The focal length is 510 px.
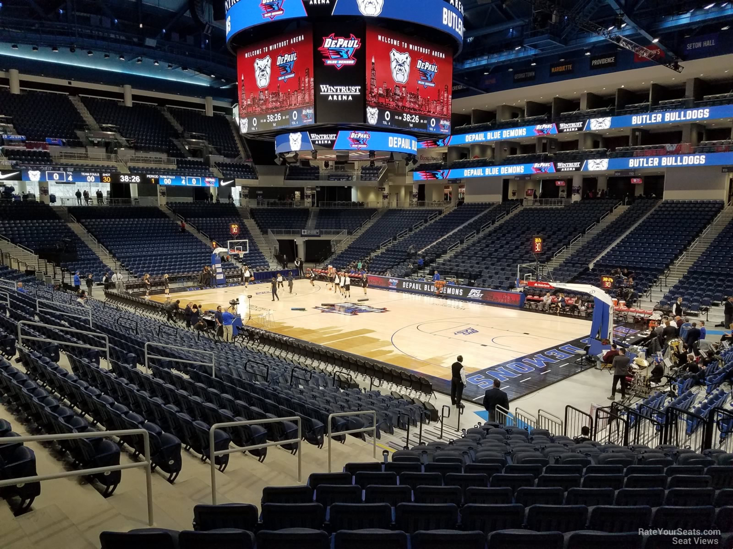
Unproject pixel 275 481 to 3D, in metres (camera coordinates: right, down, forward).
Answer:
(-1.12, 2.54, 6.30)

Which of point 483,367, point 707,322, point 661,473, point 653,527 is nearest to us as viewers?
point 653,527

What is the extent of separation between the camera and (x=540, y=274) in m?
29.3

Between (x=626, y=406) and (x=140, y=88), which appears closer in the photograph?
(x=626, y=406)

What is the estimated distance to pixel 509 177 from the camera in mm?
42656

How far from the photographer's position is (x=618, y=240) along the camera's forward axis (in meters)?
29.9

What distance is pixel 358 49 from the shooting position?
18766 millimetres

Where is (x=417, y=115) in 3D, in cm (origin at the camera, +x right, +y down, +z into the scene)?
(202, -638, 2048)

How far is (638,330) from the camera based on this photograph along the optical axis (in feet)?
68.3

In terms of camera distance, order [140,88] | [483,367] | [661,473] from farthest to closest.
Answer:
[140,88] → [483,367] → [661,473]

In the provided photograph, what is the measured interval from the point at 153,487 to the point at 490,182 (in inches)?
1599

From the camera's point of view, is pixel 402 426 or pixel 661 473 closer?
pixel 661 473

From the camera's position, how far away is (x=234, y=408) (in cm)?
859

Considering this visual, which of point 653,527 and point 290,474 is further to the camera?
point 290,474

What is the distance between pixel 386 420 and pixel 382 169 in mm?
39767

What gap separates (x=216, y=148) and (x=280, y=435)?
136 ft

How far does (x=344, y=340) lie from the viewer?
19672mm

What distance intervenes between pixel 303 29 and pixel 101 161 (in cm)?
2333

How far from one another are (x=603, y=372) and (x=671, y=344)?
2139mm

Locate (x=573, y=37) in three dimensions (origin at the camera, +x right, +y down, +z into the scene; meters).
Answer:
(11.69, -13.40, 29.00)

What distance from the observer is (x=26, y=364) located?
9.66 metres

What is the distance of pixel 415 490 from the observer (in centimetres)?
499

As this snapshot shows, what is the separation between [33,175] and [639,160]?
3576 centimetres
